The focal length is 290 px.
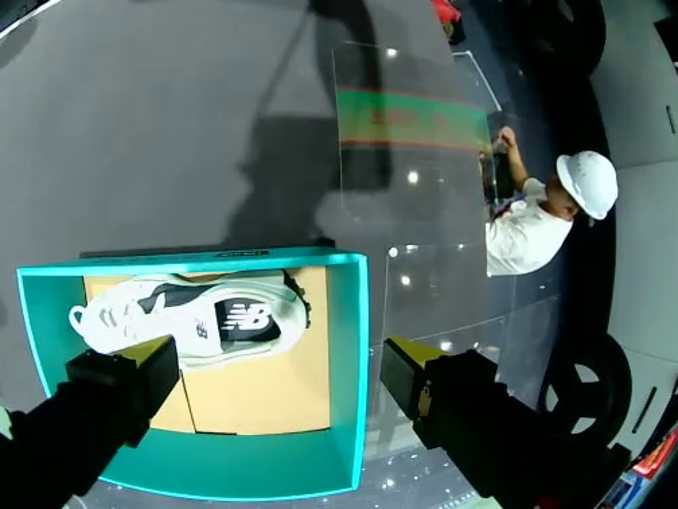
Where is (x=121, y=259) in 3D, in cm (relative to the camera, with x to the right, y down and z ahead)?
(-25.4, 0.9, 26.6)

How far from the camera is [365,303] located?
25.1 centimetres

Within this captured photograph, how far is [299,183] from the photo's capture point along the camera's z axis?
1.192ft

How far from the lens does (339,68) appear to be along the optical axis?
36.5cm

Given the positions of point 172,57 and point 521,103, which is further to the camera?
point 521,103

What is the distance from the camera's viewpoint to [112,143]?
288 millimetres

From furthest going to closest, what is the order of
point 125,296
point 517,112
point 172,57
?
point 517,112, point 172,57, point 125,296

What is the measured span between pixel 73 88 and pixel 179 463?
24.34 inches

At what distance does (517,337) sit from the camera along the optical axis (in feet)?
5.166

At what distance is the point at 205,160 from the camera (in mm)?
329

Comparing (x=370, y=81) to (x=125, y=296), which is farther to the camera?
(x=370, y=81)

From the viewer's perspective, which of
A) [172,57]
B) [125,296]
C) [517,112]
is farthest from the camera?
[517,112]

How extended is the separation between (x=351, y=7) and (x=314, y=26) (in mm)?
96

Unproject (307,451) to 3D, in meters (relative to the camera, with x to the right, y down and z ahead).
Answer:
(-0.033, 0.284, 0.337)

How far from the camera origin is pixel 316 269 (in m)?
0.374

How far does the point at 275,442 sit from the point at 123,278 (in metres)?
0.325

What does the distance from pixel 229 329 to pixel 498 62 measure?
2.250 metres

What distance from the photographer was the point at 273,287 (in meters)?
0.278

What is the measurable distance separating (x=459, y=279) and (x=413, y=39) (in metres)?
0.425

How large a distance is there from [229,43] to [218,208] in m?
0.260

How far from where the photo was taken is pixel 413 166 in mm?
404

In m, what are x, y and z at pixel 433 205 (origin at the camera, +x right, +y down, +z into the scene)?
(0.147, -0.073, 0.417)

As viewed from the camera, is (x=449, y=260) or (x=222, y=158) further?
(x=449, y=260)
